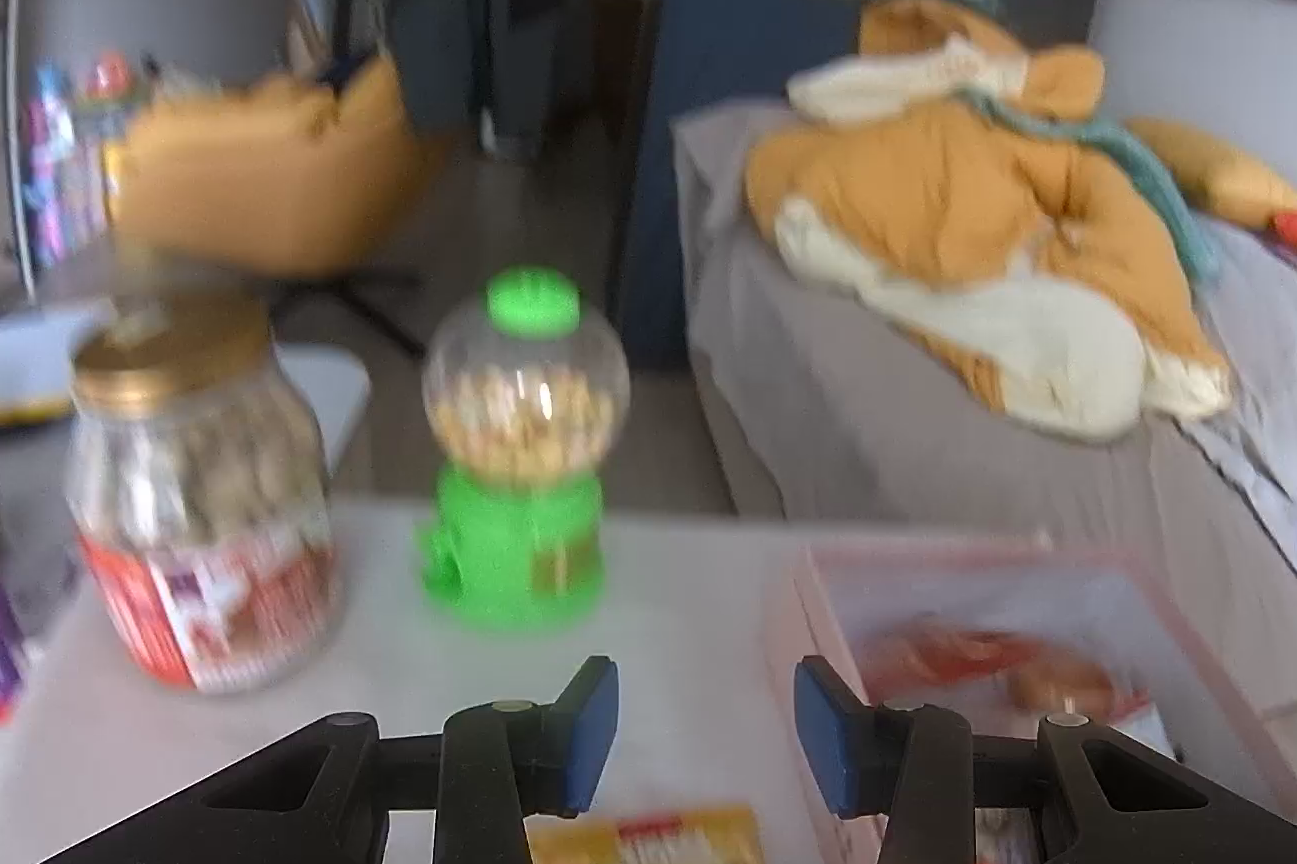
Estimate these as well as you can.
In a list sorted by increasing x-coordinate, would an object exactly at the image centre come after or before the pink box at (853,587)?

before

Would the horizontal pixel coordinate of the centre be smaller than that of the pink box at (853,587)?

yes

